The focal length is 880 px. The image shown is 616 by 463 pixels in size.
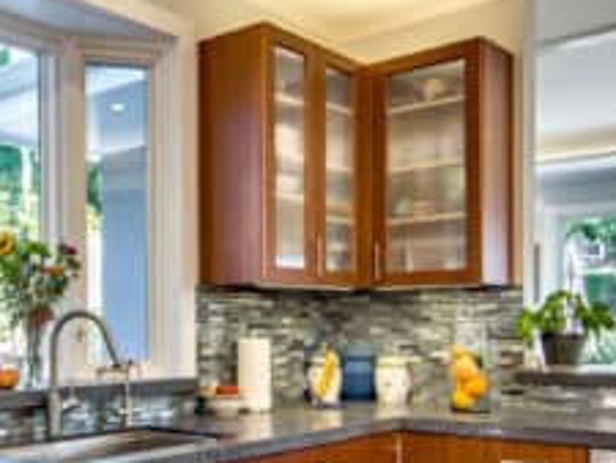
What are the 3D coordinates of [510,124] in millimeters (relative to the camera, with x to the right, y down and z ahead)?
(805, -436, 3857)

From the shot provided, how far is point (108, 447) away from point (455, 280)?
5.32 feet

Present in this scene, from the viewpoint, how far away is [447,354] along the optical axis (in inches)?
155

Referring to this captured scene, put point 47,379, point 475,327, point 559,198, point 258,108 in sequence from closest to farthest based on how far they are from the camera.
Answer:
point 47,379 → point 258,108 → point 475,327 → point 559,198

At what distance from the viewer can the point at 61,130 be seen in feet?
10.3

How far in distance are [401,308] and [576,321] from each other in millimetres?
721

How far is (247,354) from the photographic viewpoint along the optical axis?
3348 mm

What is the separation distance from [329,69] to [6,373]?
73.9 inches

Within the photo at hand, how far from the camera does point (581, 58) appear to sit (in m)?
5.39

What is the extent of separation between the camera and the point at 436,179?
3.85 metres

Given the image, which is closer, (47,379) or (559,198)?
(47,379)

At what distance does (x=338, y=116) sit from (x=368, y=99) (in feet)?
0.69

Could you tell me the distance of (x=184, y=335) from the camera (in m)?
3.29

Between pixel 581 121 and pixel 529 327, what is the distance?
3744 millimetres

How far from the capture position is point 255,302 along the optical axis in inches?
146

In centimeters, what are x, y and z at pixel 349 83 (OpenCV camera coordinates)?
(16, -63, 390)

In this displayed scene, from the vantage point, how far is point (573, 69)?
561 centimetres

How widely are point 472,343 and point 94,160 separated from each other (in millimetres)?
1787

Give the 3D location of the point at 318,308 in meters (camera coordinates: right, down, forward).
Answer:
(0.03, 0.36, 4.11)

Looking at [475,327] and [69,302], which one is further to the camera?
[475,327]

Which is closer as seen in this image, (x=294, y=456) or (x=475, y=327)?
(x=294, y=456)

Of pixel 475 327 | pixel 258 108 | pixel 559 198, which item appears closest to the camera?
pixel 258 108

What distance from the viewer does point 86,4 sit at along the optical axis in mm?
2916
